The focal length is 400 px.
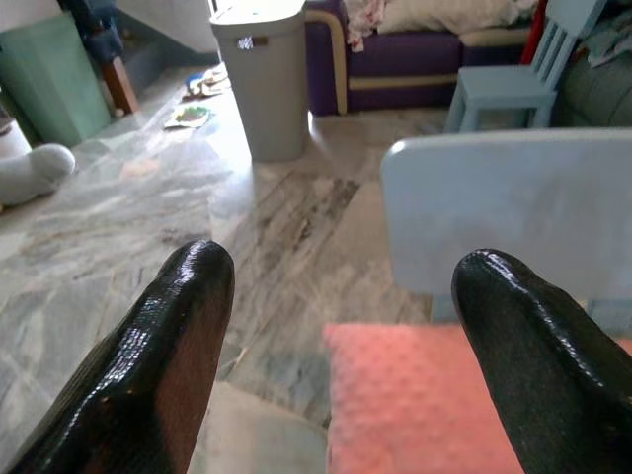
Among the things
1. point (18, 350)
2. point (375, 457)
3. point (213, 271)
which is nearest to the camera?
point (213, 271)

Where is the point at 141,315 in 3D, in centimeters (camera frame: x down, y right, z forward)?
(1.4, -3.0, 6.8)

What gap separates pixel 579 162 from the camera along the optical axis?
39.0cm

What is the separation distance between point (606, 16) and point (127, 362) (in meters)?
1.508

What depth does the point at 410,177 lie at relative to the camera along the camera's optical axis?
1.367 ft

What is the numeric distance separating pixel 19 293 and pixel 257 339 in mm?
783

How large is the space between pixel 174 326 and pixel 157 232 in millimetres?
1401

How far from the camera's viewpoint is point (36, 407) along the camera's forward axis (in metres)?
0.915

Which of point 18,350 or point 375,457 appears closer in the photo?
point 375,457

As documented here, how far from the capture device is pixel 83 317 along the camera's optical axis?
1108mm

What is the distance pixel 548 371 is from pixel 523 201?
0.392 m

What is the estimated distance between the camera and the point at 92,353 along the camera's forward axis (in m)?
0.062

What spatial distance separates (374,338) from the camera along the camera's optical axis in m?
0.450

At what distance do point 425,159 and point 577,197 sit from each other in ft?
0.518

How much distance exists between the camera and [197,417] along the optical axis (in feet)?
0.254

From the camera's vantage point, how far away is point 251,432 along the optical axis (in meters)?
0.835

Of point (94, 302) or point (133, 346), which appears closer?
point (133, 346)

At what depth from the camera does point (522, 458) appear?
0.077 m

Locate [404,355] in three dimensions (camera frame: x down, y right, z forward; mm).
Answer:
(127, 87, 421)

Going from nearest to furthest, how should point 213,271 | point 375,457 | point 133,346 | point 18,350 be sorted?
point 133,346 < point 213,271 < point 375,457 < point 18,350

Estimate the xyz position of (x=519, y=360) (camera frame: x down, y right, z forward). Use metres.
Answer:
(0.024, 0.037, 0.076)

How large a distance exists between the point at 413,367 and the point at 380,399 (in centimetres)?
4.6
